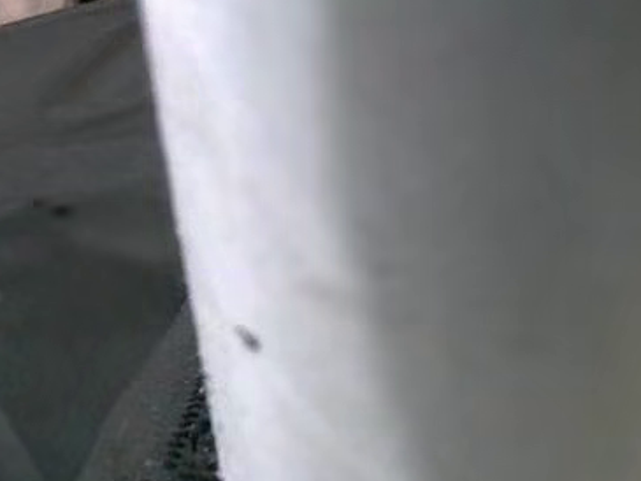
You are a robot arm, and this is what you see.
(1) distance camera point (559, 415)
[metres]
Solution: approximately 0.055 m
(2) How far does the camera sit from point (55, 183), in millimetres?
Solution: approximately 308 mm
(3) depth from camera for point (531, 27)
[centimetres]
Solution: approximately 4.2 cm
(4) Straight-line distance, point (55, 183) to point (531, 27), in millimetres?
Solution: approximately 294 mm
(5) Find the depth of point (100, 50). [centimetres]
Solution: approximately 40.3 cm
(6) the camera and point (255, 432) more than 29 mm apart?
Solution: yes
